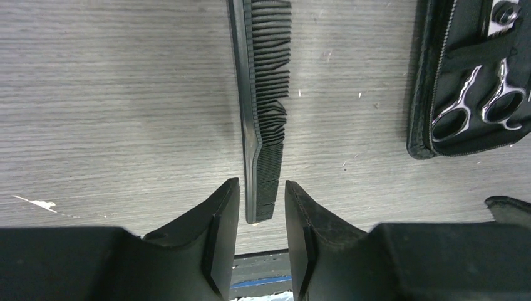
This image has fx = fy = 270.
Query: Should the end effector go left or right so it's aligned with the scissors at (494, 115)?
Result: Right
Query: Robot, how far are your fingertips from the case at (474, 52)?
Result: About 4.9 inches
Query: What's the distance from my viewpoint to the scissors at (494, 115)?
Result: About 6.5 inches
